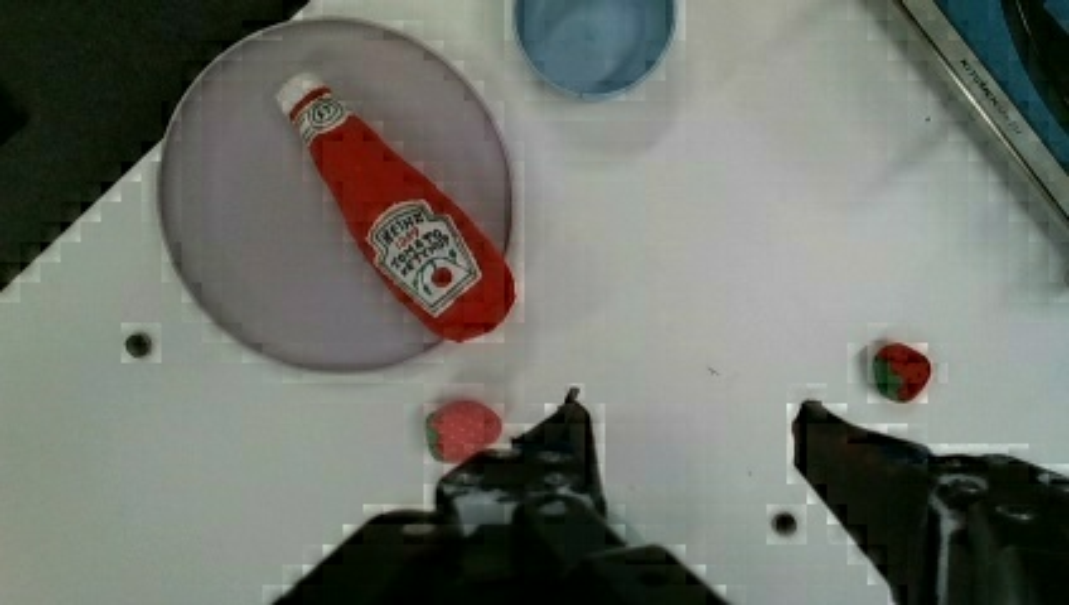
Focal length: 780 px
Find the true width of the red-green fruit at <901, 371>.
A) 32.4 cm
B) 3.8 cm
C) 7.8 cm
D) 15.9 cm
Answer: B
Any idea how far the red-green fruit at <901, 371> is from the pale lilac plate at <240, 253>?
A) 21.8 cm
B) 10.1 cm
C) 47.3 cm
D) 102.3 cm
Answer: C
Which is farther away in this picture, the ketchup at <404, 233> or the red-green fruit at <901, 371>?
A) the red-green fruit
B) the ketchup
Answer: A
